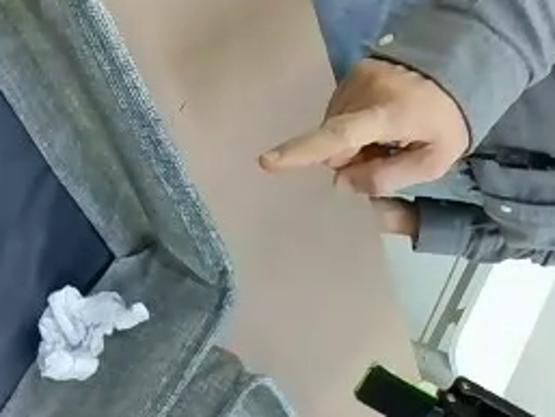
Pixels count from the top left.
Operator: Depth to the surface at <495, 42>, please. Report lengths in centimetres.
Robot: 49
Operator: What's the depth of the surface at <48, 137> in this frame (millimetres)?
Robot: 447
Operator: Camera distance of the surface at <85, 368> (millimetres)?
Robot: 495
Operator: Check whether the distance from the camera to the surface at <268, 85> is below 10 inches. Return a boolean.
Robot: False
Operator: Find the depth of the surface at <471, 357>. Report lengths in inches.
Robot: 67
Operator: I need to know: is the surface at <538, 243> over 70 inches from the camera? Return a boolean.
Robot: False
